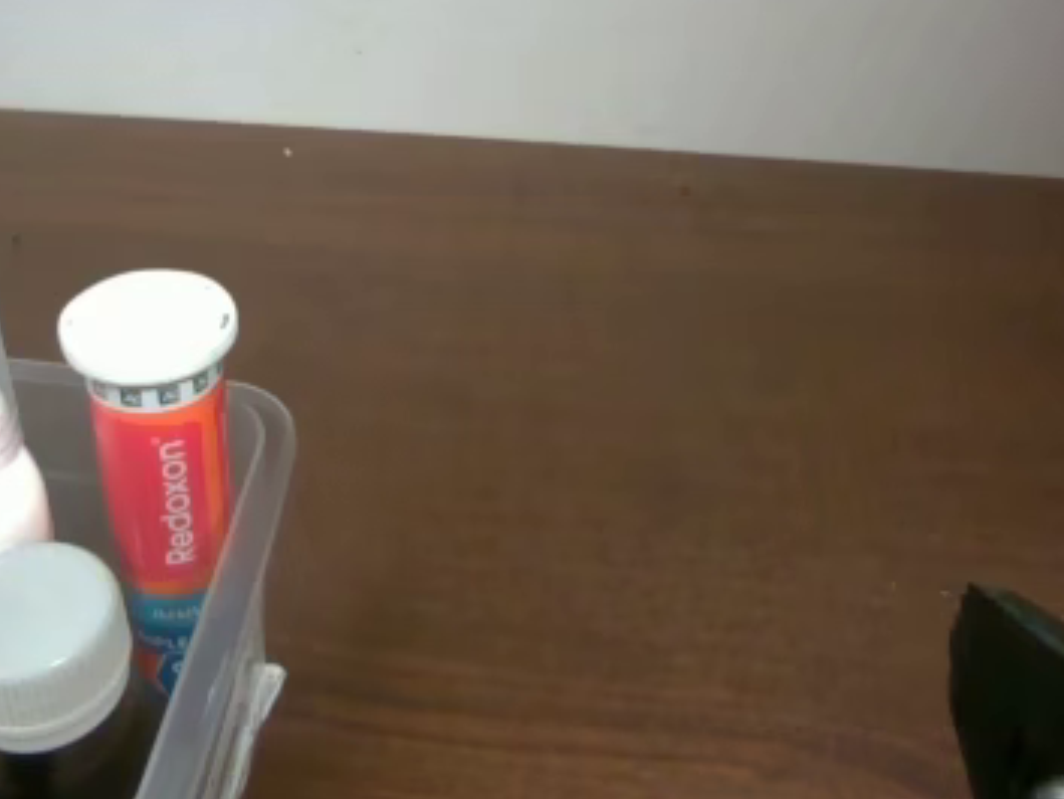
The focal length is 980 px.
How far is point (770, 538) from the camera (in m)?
0.34
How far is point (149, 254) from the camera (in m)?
0.49
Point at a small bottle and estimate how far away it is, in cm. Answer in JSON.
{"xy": [43, 697], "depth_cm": 15.5}
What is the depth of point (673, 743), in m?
0.27
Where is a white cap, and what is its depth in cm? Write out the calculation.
Pixel: (31, 631)
Endpoints: (12, 551), (55, 745)
Size in the image = √((55 - 12)² + (745 - 551)²) = 199 px
True size ≈ 3.3 cm
Depth = focal length · true size / size in the image = 980 · 3.3 / 199 = 16.3 cm
